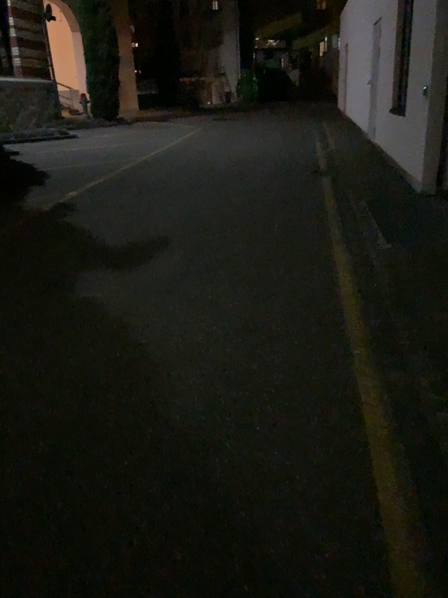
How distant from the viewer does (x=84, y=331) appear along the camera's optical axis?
2.92 metres

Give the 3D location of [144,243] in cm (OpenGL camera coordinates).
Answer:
(-69, 43, -436)

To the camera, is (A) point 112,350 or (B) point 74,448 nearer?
(B) point 74,448

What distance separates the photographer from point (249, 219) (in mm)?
4875

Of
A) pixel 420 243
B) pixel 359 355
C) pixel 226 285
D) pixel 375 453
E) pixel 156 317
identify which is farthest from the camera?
pixel 420 243

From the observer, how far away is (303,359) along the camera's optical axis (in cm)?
257

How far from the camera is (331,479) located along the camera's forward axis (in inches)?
71.0

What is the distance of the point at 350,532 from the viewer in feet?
5.21

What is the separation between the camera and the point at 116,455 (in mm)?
1949

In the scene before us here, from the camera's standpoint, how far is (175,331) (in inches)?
113

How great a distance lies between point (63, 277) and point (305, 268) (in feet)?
5.96

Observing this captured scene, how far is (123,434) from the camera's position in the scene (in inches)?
81.1

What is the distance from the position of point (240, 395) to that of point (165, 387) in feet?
1.18

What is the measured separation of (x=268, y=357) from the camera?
102 inches

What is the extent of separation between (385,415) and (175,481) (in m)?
0.93

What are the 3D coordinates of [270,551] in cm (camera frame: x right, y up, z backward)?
(15, -80, -154)

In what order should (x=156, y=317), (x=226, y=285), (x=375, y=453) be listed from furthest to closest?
(x=226, y=285) → (x=156, y=317) → (x=375, y=453)

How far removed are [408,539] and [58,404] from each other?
5.03 ft

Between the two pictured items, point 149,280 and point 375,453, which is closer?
point 375,453

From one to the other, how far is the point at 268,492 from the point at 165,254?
8.57 ft

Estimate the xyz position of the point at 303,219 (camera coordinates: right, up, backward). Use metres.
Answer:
(0.78, 0.70, -4.81)

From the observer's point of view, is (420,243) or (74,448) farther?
(420,243)

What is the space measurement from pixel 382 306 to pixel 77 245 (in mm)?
2680
